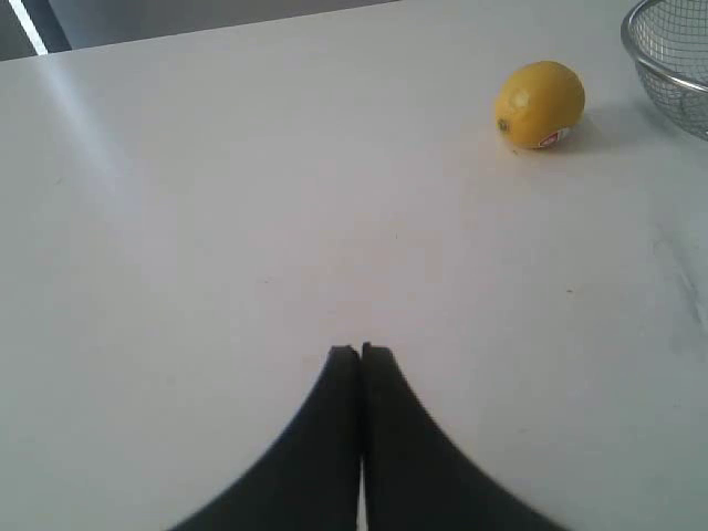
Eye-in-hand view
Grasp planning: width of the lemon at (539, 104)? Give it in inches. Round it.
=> roughly 2 inches
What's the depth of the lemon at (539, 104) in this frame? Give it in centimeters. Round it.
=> 36 centimeters, roughly.
